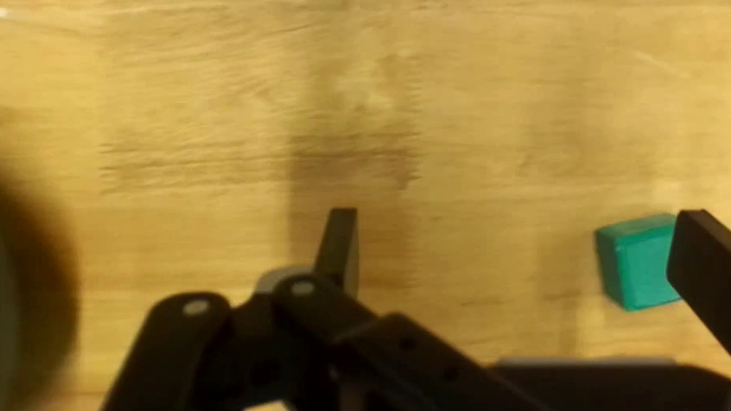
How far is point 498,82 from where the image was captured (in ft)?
0.818

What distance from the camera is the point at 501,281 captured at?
260 mm

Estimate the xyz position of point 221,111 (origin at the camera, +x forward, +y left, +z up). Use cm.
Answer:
(25.6, 6.2, 4.1)

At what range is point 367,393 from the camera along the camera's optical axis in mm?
95

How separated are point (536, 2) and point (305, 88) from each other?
4.20 inches

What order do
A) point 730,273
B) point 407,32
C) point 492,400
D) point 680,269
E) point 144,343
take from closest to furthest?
point 492,400 < point 144,343 < point 730,273 < point 680,269 < point 407,32

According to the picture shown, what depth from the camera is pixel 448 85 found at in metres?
0.250

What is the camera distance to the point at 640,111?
0.814ft

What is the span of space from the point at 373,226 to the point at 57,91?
14.6 cm

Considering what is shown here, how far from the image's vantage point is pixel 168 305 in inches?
4.31

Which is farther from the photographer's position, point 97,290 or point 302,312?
point 97,290

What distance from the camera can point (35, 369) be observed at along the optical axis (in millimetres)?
272

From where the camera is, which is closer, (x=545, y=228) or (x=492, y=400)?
(x=492, y=400)

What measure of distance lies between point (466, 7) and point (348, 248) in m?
0.156

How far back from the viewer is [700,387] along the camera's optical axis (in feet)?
0.287

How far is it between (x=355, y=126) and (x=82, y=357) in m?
0.158

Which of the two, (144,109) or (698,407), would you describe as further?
(144,109)

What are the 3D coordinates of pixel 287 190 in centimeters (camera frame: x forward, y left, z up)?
(25.8, 3.4, 0.7)

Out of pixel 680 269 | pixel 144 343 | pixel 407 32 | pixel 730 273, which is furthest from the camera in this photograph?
pixel 407 32

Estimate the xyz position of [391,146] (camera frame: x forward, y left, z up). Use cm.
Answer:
(25.5, -1.2, 2.6)

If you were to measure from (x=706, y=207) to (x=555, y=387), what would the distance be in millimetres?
208

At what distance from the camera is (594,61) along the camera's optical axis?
24.6 centimetres

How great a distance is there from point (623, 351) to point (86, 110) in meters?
0.260
